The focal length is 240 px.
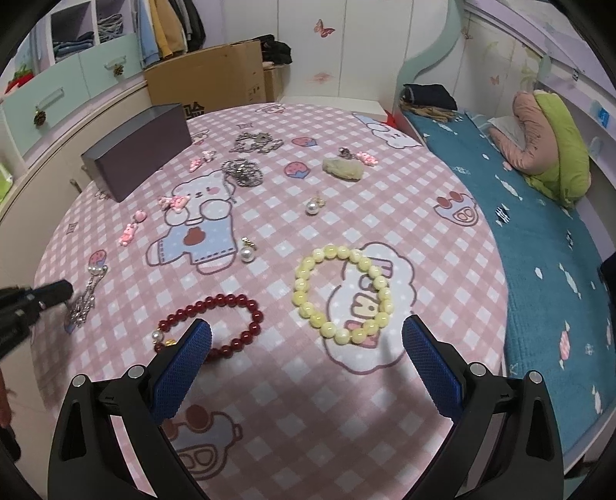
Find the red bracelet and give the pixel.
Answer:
(216, 323)

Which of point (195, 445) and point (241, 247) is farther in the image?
point (241, 247)

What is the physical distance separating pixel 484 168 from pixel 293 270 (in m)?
1.12

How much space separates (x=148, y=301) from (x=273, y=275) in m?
0.10

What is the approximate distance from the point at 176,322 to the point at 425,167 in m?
0.30

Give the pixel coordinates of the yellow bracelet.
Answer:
(343, 292)

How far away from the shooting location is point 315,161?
0.25m

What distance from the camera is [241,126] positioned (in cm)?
31.5

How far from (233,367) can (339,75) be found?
1641mm

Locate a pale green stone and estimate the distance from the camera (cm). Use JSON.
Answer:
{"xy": [343, 169], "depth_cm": 22.8}

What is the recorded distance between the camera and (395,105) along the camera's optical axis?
1.25 metres

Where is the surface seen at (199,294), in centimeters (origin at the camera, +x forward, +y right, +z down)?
(15.5, -7.4, 2.6)

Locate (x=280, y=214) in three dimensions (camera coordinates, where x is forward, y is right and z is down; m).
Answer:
(0.199, -0.020, -0.036)

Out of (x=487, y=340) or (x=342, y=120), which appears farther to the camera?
(x=342, y=120)

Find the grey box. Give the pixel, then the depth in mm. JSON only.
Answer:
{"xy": [138, 149], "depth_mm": 217}

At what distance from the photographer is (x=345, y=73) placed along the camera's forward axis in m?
1.17

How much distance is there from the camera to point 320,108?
1.167 ft

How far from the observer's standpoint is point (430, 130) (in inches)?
37.76

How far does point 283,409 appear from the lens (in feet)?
0.37

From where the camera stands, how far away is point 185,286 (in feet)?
0.52

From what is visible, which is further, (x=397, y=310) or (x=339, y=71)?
(x=339, y=71)
